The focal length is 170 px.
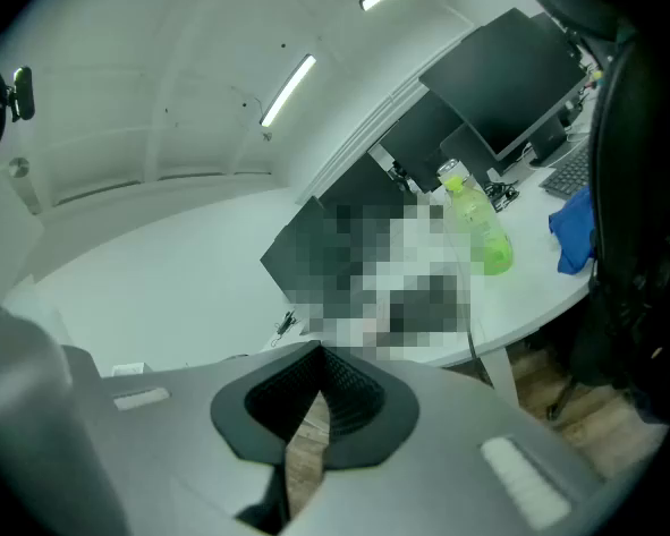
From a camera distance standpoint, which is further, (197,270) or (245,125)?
(245,125)

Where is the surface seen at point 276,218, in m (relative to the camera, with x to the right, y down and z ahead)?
(-1.062, -0.900, 2.909)

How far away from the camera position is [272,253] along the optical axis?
86.6cm

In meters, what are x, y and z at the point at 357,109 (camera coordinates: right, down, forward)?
(0.408, -2.637, 2.209)

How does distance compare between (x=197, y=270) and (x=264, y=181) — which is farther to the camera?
(x=264, y=181)

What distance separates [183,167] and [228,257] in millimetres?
1976

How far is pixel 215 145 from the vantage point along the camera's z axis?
2.121 meters

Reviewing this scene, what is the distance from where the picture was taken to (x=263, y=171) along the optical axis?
3.441 metres

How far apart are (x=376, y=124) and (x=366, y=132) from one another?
0.205 metres

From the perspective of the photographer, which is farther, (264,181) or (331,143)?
(264,181)

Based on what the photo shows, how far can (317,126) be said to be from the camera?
2.582 metres

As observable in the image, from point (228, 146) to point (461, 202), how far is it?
3580 millimetres

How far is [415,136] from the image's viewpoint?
0.623m

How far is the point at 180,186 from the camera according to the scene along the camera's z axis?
1980 mm

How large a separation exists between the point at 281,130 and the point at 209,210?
2071 mm

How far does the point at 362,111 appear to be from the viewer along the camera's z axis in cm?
221.0

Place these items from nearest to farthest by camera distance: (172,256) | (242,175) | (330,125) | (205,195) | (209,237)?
1. (172,256)
2. (209,237)
3. (205,195)
4. (330,125)
5. (242,175)

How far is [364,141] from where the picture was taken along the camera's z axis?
2371mm

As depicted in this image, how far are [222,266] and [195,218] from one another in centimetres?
90.6

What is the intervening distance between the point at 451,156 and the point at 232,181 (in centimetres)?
349.6

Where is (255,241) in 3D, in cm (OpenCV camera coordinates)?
(-118.1, -38.5, 238.0)

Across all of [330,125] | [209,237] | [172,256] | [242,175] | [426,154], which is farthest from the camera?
[242,175]

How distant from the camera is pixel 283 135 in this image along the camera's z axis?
2813 mm
